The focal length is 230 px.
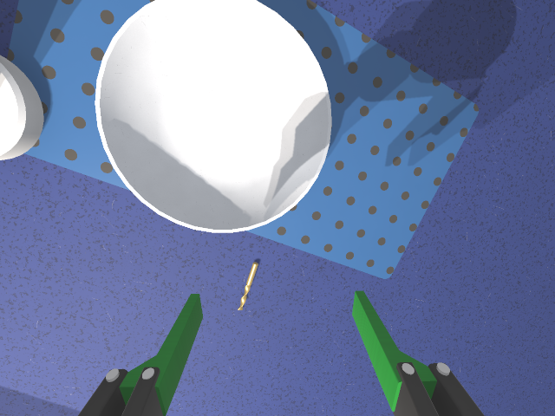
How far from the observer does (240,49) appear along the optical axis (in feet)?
0.65

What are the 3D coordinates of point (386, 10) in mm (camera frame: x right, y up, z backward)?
(105, 191, -222)

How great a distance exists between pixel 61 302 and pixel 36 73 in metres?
0.22

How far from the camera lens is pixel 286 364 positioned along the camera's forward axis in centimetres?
30.1

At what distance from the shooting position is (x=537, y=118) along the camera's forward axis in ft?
0.90

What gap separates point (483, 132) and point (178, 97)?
0.34m

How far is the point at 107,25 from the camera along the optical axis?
19.3cm

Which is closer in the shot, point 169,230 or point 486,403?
point 169,230

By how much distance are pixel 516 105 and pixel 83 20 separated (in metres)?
0.44

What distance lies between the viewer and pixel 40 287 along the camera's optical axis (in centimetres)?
23.3

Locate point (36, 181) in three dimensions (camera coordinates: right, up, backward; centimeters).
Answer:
(-22.1, 2.4, -21.1)

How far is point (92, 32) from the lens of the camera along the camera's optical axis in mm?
192

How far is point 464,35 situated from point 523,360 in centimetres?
48.9

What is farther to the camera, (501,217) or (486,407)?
(486,407)

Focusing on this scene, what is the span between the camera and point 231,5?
17.2 cm

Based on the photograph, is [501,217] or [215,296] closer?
[215,296]

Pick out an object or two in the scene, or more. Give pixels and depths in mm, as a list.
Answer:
- bowl (213, 113): 216 mm

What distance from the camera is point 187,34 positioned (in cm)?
18.4
